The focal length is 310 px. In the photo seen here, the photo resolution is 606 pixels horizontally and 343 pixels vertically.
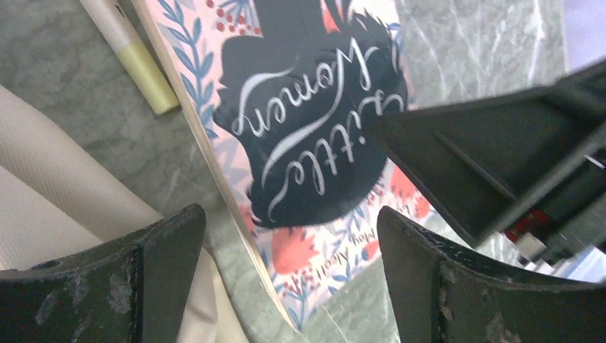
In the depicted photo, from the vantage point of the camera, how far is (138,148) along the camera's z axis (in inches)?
5.67

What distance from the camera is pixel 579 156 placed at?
104mm

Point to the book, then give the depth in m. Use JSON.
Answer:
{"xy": [315, 143], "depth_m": 0.151}

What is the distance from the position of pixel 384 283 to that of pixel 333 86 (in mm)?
155

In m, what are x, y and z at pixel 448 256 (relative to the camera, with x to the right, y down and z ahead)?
(0.040, 0.023, 0.084)

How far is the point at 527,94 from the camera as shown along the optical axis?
11.5 cm

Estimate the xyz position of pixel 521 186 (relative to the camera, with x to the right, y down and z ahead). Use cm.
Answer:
(8.2, 0.5, 11.4)

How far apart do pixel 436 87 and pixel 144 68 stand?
18.5 centimetres

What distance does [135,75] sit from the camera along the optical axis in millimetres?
133

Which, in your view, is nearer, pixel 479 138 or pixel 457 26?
pixel 479 138

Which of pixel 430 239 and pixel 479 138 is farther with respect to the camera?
pixel 479 138

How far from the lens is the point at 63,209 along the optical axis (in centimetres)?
12.0

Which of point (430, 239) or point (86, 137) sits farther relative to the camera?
point (86, 137)

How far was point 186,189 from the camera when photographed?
15.7 cm

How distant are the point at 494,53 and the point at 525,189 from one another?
172 millimetres

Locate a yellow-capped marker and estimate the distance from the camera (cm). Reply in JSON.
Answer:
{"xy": [136, 60], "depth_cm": 13.0}

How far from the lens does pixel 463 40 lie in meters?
0.220

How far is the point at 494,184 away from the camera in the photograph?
118mm

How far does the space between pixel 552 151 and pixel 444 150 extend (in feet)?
0.119
